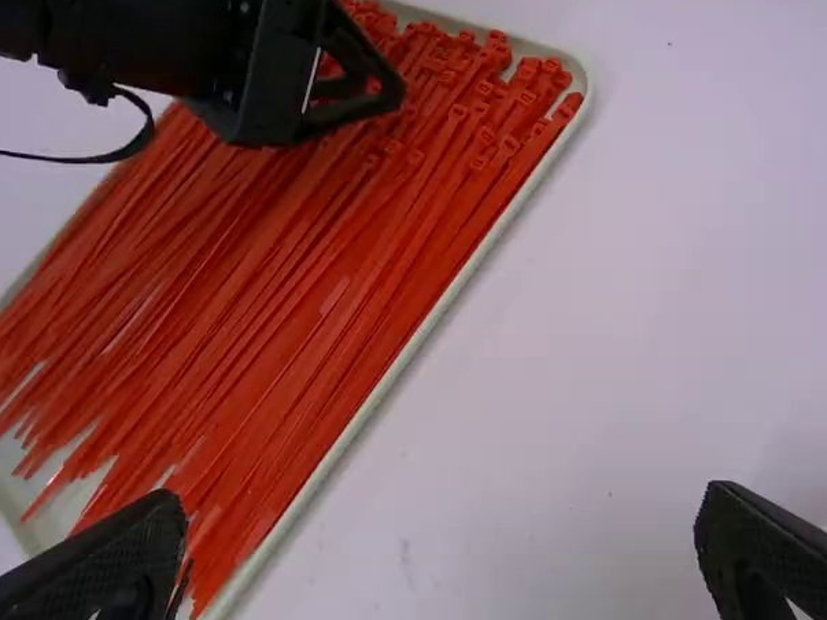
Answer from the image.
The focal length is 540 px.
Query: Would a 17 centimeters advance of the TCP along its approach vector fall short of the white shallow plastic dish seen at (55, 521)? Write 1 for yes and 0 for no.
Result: 0
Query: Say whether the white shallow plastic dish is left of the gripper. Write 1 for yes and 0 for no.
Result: 1
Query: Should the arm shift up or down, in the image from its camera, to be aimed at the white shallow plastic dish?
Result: down
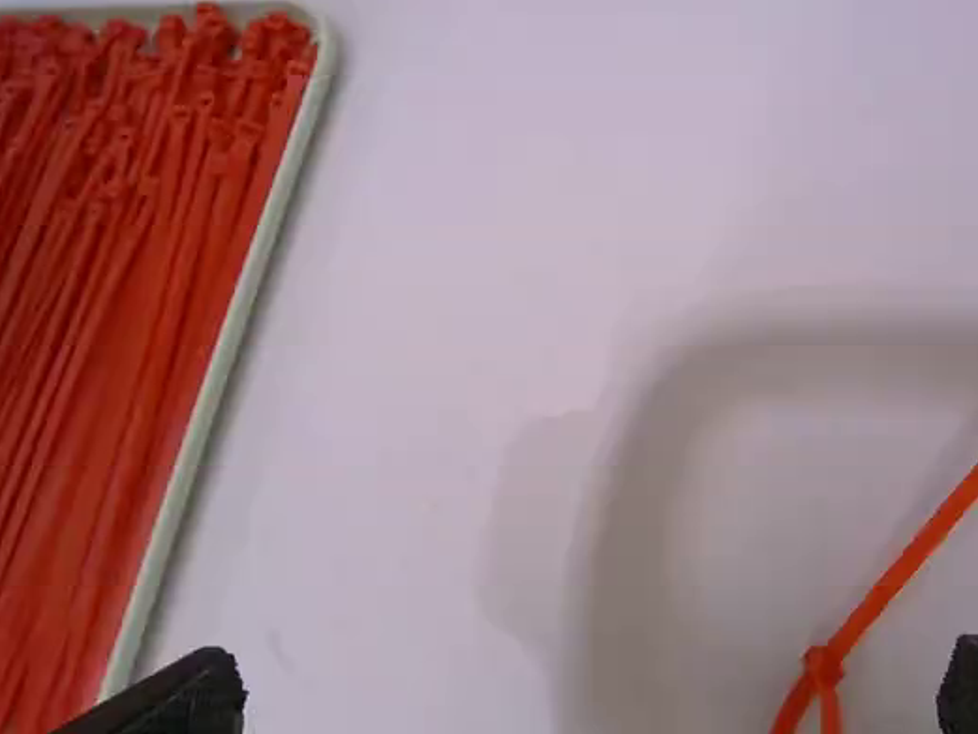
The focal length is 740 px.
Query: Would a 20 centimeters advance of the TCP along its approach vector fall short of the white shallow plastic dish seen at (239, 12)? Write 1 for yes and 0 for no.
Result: 1
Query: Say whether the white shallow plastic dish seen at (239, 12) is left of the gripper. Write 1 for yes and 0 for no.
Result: 1
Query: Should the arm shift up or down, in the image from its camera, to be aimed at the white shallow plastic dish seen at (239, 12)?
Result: up
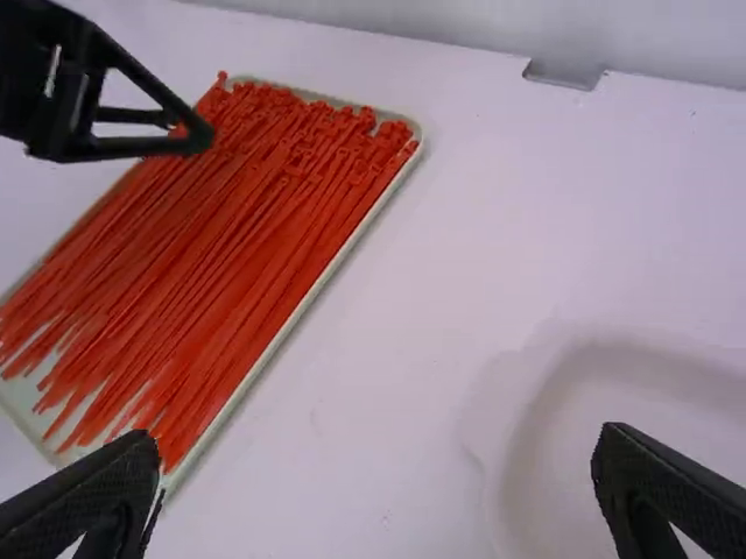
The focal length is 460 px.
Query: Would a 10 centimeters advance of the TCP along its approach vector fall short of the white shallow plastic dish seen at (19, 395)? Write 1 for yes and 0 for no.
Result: 1
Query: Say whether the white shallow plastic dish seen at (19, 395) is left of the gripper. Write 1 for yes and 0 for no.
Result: 1
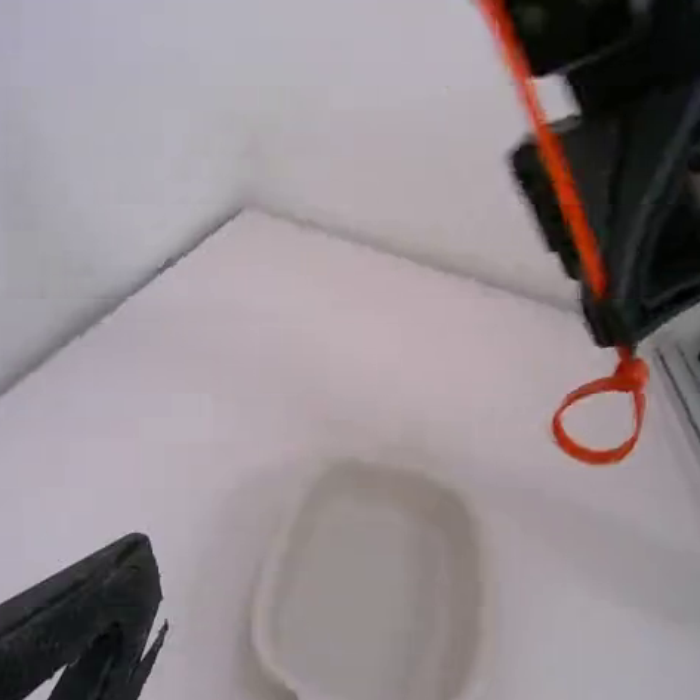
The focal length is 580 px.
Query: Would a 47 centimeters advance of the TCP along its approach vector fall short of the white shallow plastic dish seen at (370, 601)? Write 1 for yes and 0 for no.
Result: 0
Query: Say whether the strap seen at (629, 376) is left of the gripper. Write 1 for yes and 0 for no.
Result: 0
